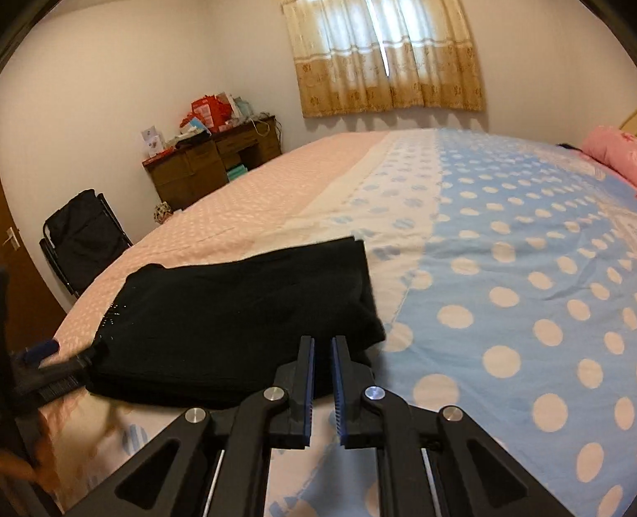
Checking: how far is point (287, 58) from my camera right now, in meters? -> 1.88 meters, roughly.
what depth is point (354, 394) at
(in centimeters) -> About 8 centimeters from the camera.
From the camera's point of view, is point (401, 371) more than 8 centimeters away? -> Yes.
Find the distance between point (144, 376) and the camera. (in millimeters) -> It's roughly 148 millimeters from the lens.
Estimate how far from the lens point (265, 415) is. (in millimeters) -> It's about 64 millimeters away.
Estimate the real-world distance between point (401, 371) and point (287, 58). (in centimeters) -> About 266 centimeters apart.
